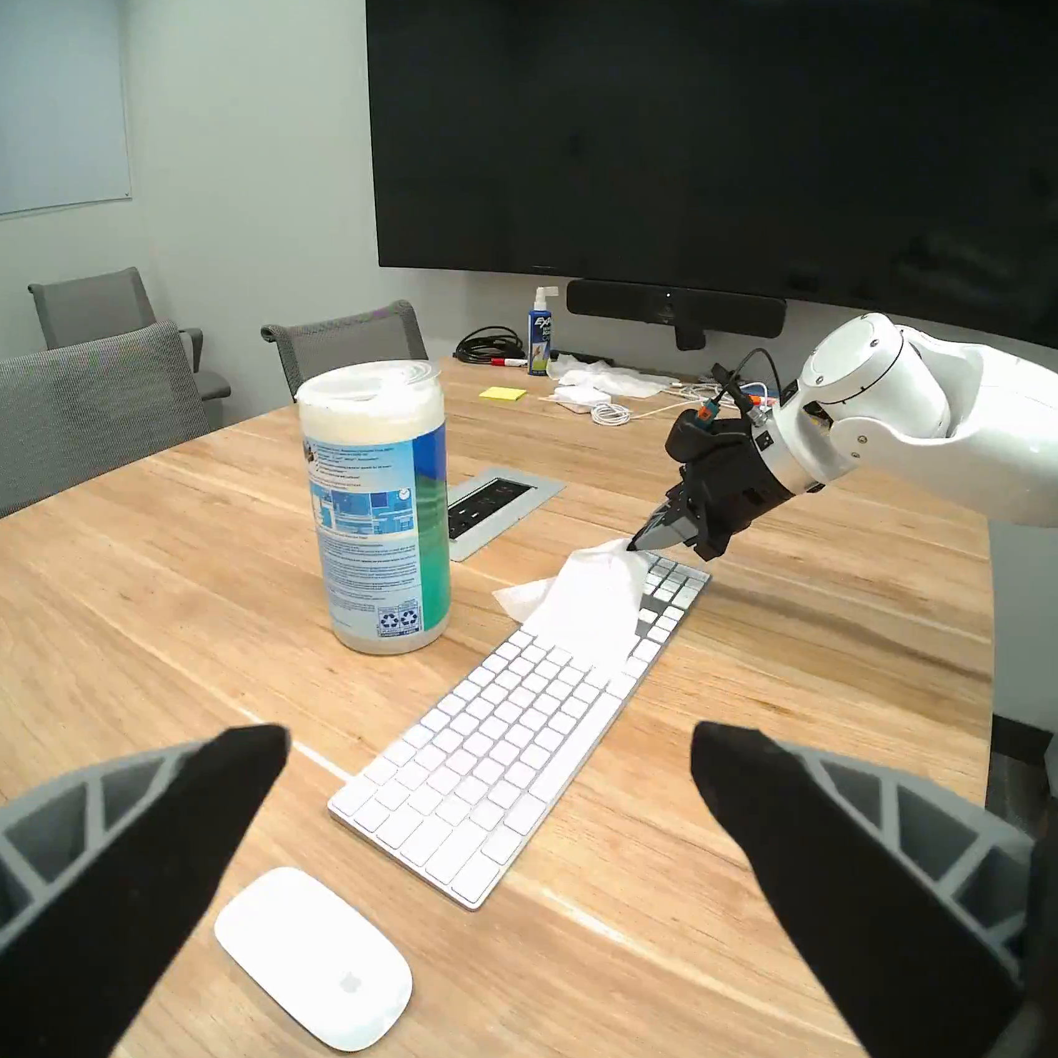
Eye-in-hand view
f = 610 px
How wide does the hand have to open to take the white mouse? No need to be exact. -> My estimate is 2 inches.
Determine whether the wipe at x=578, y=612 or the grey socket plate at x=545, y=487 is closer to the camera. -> Pretty sure it's the wipe.
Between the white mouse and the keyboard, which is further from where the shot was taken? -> I think the keyboard.
